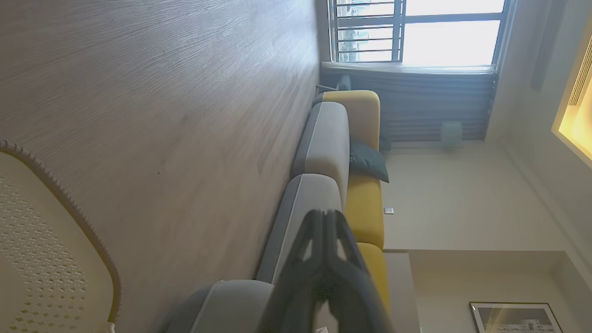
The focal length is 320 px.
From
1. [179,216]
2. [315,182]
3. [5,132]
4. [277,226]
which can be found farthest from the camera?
[315,182]

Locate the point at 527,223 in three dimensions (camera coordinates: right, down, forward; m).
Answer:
(2.163, 0.535, 2.722)

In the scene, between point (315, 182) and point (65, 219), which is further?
point (315, 182)

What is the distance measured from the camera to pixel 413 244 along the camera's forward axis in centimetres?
257.0

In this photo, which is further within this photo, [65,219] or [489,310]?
[489,310]

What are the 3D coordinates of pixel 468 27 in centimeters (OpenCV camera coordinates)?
(216.6, -177.2, 383.3)

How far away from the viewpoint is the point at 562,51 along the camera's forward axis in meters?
3.04

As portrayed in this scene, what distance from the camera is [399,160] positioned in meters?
3.71

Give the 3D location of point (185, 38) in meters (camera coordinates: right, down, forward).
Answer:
(-0.315, -0.367, 0.964)

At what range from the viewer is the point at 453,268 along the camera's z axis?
2620 millimetres

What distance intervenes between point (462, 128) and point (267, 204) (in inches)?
129.19

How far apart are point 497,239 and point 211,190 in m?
2.60

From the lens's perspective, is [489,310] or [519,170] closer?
[489,310]

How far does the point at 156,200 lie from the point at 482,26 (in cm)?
444.2

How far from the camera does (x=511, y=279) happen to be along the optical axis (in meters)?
2.60

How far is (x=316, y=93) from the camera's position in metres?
3.33

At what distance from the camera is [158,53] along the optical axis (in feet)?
2.75

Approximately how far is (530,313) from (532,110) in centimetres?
236.8

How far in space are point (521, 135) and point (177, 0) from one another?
4.12 metres

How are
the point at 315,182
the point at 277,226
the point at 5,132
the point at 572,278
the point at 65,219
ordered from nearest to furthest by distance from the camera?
1. the point at 65,219
2. the point at 5,132
3. the point at 277,226
4. the point at 315,182
5. the point at 572,278

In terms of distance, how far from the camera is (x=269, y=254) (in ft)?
4.81

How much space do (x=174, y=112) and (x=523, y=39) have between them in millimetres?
4120

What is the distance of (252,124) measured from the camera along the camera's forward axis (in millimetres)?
1482
